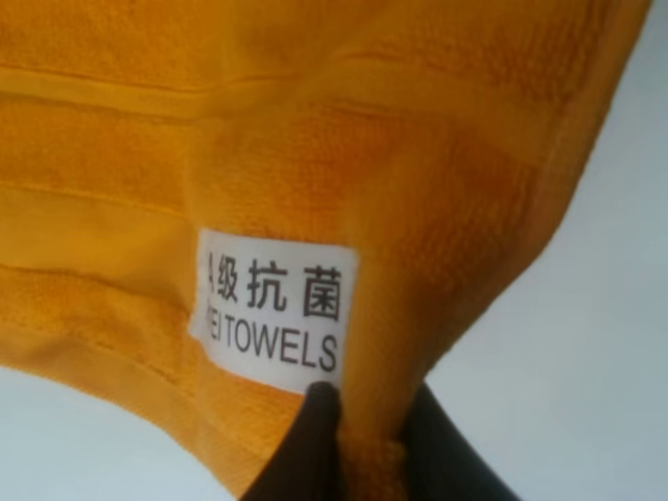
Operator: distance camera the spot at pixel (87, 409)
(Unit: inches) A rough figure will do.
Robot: ~9 in.
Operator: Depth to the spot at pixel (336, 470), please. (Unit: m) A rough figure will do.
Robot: ~0.10 m.
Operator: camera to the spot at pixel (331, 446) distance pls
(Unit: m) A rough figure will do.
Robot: ~0.10 m.
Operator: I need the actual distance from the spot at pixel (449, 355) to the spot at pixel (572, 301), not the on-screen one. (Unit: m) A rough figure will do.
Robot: ~0.05 m.
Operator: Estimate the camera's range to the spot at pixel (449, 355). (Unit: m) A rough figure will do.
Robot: ~0.23 m.
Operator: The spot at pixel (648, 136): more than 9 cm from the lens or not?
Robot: Yes.
